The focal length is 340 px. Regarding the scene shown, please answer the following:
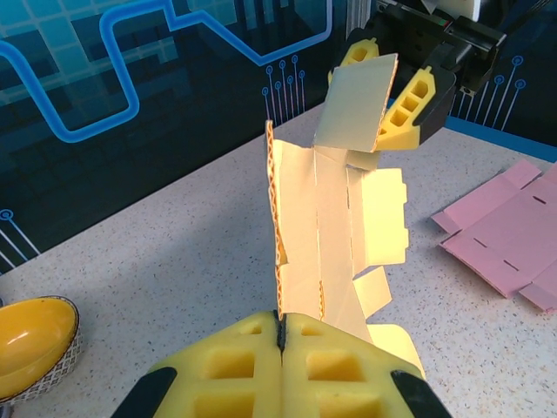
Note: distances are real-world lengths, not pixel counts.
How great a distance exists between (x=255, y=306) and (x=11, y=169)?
38.4cm

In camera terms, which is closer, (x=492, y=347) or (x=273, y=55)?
(x=492, y=347)

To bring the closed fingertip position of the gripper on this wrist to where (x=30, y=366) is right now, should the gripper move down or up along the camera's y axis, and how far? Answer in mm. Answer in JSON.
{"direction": "down", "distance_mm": 113}

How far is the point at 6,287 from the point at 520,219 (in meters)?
0.756

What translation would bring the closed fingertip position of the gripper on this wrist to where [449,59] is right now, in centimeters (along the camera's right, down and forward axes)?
(11.0, -13.1, 12.4)

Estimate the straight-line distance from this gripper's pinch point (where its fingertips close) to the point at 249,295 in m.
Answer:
0.361

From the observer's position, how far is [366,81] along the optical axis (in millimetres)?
147

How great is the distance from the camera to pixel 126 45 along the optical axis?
1.626 feet

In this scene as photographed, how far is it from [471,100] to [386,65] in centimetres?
68.1

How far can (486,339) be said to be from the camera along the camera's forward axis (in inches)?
14.60

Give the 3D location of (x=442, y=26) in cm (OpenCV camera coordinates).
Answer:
(10.9, -12.1, 22.3)

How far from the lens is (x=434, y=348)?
0.369 metres

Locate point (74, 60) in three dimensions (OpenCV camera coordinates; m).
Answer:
(-0.280, -0.203, 0.459)

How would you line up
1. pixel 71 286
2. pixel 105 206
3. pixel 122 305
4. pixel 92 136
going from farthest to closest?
pixel 105 206
pixel 92 136
pixel 71 286
pixel 122 305

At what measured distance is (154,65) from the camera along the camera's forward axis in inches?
21.08

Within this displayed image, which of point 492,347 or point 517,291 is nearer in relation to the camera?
point 492,347

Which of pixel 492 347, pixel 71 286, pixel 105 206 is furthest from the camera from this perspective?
pixel 105 206

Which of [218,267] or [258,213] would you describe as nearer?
[218,267]

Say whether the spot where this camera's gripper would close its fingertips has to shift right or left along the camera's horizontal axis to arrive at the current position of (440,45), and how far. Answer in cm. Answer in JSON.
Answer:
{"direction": "right", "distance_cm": 10.6}

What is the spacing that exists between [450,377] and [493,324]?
0.088 meters

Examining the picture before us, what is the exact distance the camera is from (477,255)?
442 millimetres

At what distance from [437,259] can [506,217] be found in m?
0.137

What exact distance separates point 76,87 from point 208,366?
0.530 metres

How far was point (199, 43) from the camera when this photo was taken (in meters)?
0.571

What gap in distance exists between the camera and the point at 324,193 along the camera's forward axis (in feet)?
0.586

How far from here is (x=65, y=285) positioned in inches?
19.09

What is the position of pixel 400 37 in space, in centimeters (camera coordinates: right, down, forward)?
(9.2, -12.8, 25.3)
